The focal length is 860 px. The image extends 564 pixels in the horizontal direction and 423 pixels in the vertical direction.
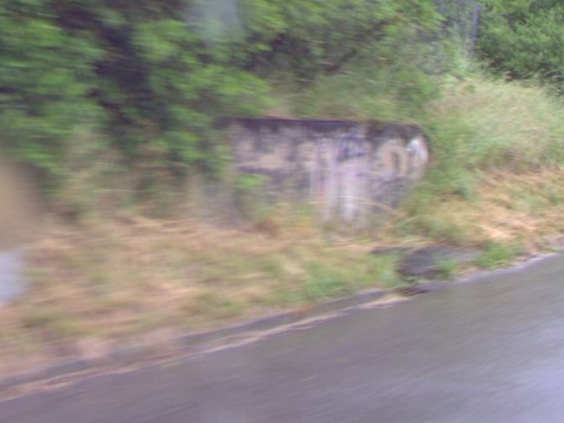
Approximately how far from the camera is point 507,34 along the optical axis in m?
18.6

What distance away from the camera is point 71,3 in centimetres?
600

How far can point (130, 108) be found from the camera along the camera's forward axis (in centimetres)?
734

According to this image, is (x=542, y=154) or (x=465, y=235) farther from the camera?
(x=542, y=154)

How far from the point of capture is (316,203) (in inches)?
338

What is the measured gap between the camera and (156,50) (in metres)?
6.19

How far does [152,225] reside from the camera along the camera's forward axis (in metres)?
6.40

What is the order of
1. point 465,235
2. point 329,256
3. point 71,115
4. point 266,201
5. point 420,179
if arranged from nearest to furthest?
point 71,115 → point 329,256 → point 266,201 → point 465,235 → point 420,179

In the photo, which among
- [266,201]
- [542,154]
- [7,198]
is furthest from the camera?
[542,154]

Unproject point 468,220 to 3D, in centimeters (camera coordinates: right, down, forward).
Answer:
(189, 7, 985)

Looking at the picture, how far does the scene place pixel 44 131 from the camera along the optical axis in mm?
5729

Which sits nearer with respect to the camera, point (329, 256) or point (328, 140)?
point (329, 256)

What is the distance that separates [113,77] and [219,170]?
117cm

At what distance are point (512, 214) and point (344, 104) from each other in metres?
2.38

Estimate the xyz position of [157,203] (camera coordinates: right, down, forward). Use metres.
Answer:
(-0.97, -0.05, 6.70)

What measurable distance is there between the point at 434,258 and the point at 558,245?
2.34m

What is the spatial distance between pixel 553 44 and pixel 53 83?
14860mm

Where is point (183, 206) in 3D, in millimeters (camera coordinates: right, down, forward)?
(-781, -29, 6884)

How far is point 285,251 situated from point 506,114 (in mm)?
6220

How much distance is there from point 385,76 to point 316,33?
1.70 meters

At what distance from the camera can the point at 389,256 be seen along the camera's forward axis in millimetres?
8145

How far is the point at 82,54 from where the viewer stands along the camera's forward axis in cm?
583

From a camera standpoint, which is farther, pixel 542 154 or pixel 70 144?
pixel 542 154
